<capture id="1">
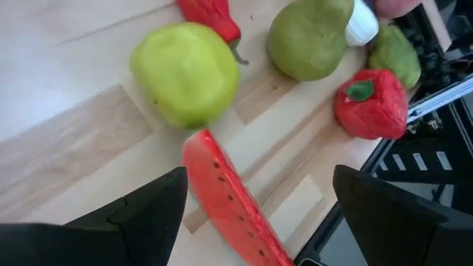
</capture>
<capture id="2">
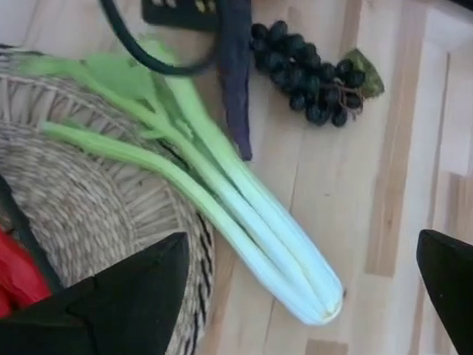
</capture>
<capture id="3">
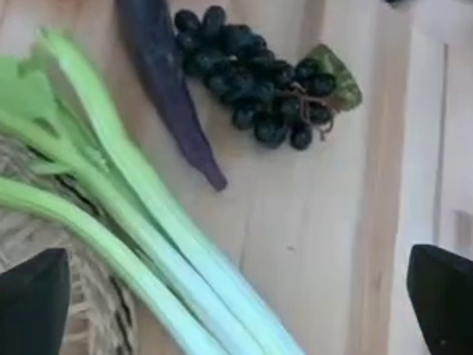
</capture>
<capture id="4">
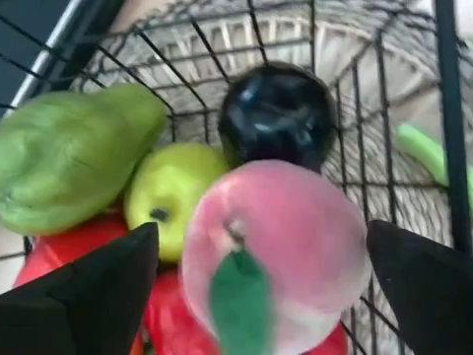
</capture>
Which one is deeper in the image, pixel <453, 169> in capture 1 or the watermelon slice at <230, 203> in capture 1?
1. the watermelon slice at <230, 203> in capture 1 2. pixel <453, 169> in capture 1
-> 2. pixel <453, 169> in capture 1
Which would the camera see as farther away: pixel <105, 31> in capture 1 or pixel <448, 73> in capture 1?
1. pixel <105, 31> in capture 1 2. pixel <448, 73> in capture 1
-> 2. pixel <448, 73> in capture 1
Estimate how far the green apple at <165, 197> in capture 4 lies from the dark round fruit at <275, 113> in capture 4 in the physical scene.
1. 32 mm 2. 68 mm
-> 2. 68 mm
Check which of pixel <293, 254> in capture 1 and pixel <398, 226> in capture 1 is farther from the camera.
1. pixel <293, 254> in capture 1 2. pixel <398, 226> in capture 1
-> 1. pixel <293, 254> in capture 1
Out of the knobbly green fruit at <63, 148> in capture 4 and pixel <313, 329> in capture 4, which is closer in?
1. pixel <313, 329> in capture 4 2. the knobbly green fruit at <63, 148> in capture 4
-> 1. pixel <313, 329> in capture 4
